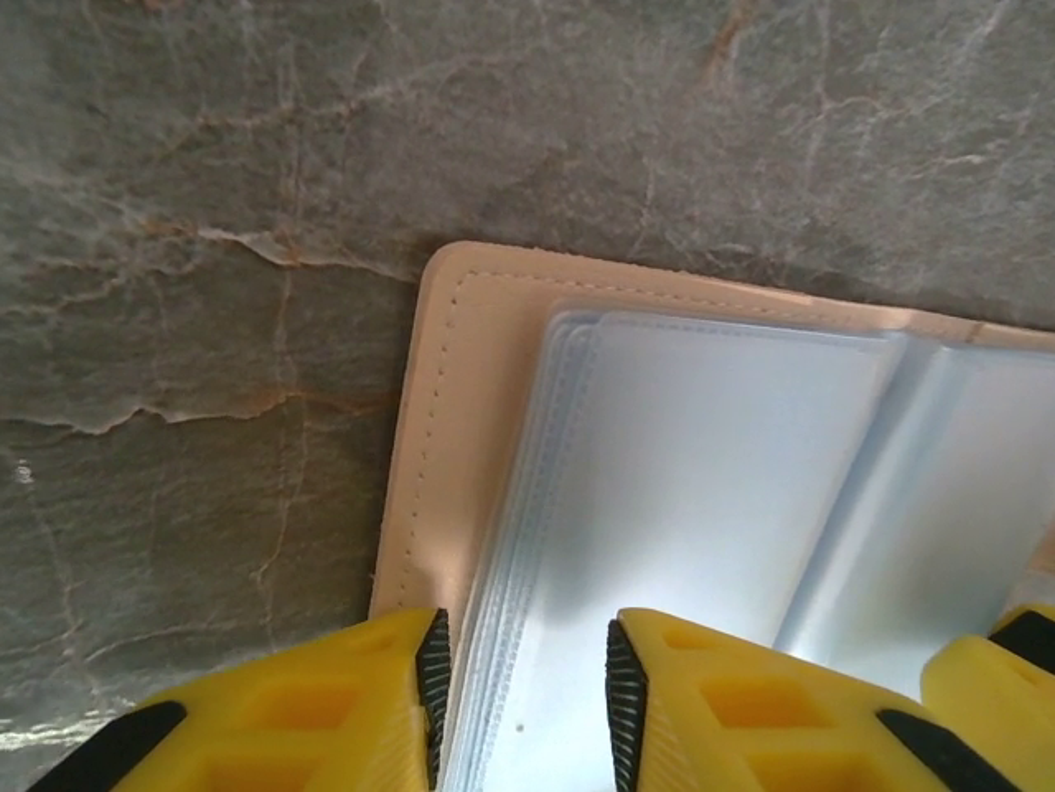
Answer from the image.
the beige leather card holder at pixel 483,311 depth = 8.1 cm.
